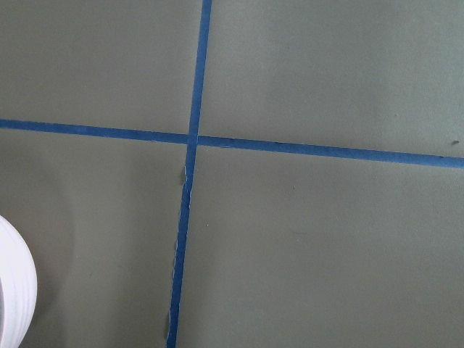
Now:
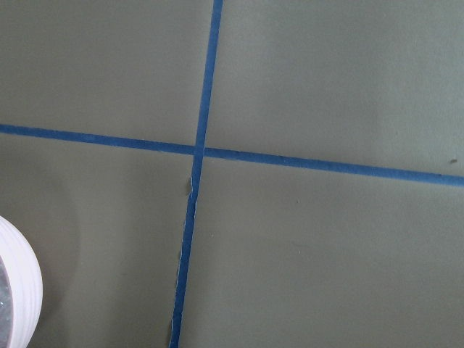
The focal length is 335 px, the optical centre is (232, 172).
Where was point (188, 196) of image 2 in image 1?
[183, 186]
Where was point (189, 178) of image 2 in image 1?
[183, 167]
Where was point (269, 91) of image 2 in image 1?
[263, 76]
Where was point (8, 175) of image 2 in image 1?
[1, 169]
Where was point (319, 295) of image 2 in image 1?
[319, 284]
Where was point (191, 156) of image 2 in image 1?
[185, 145]
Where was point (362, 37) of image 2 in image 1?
[358, 17]
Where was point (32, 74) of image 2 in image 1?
[23, 66]
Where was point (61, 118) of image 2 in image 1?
[52, 110]
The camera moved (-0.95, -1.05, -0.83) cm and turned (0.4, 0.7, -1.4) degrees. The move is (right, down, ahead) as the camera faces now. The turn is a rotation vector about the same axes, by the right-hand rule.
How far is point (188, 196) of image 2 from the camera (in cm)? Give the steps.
Match in image 1: (183, 186)
Lens distortion: small
Without the rotation = (183, 186) rotated by (-0.4, -0.7, 1.4) degrees = (178, 187)
Disparity in x = 178 - 188 = -10 px
Pixels from centre = 178 - 232 = -54 px
Depth = (focal length · move right - pixels from centre · move ahead) / disparity = (335 · (-0.95) - (-54) · (-0.83)) / (-10) = (-318.25 - 44.82) / (-10) = -363.07 / (-10) = 36.3 cm
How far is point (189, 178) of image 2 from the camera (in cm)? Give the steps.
Match in image 1: (183, 167)
Lens distortion: small
Without the rotation = (183, 167) rotated by (-0.4, -0.7, 1.4) degrees = (179, 168)
Disparity in x = 179 - 189 = -10 px
Pixels from centre = 179 - 232 = -53 px
Depth = (focal length · move right - pixels from centre · move ahead) / disparity = (335 · (-0.95) - (-53) · (-0.83)) / (-10) = (-318.25 - 43.99) / (-10) = -362.24 / (-10) = 36.2 cm
